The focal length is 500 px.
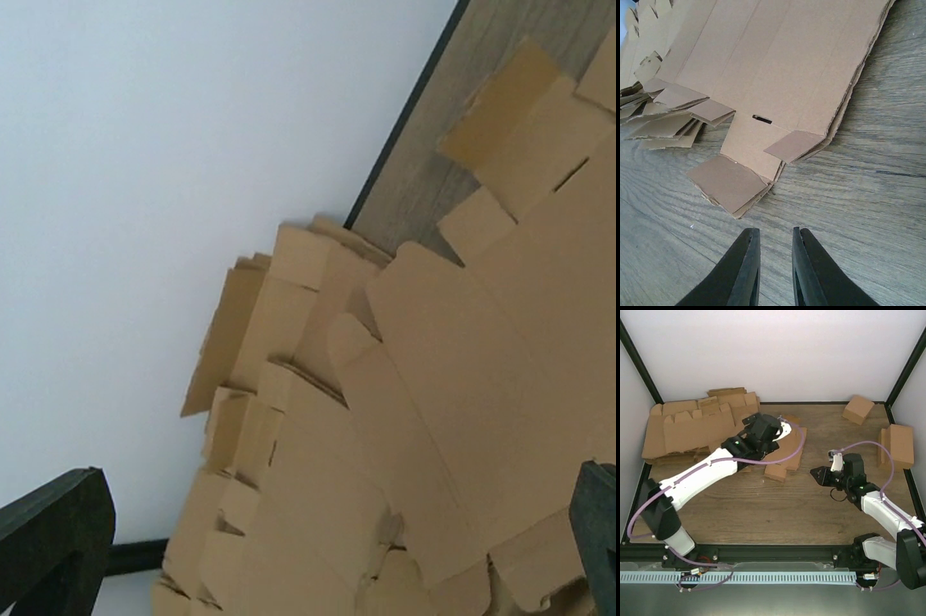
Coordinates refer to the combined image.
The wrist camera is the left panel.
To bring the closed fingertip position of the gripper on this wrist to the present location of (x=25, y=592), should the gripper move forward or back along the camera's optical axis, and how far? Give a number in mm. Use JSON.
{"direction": "back", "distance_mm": 22}

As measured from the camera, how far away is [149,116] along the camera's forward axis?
40.8 centimetres

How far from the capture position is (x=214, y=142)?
0.442m

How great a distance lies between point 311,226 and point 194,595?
1.449 feet

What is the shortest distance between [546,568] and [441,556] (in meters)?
0.075

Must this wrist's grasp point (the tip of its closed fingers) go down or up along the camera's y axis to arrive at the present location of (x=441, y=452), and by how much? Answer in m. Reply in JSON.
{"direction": "down", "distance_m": 0.065}

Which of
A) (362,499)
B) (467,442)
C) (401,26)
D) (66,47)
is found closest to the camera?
(467,442)

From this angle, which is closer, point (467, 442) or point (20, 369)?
point (467, 442)

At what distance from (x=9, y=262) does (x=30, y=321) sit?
0.060 meters

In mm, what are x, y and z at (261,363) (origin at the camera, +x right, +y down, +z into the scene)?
(-51, 62, 558)

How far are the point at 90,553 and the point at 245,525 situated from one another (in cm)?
48.7

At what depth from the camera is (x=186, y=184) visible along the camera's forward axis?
45.1 cm

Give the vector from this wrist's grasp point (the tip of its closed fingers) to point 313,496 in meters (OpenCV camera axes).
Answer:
(-0.001, 0.140, 0.373)

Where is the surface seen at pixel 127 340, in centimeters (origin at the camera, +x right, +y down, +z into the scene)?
(-17.8, 3.3, 50.9)

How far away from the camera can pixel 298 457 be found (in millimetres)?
494

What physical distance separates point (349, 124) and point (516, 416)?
31.9cm

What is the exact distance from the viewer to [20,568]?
7.1 centimetres

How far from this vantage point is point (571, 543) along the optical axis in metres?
0.252

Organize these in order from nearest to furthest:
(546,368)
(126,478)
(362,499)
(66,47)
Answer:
(546,368), (66,47), (362,499), (126,478)

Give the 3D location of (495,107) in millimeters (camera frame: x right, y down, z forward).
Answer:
(127, -137, 334)

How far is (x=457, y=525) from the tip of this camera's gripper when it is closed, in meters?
0.261

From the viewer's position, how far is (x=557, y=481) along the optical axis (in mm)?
282

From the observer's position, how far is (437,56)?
1.567ft

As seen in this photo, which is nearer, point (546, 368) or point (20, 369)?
point (546, 368)

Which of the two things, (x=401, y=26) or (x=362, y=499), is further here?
(x=401, y=26)

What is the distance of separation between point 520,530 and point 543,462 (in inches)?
1.67

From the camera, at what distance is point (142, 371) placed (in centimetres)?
53.8
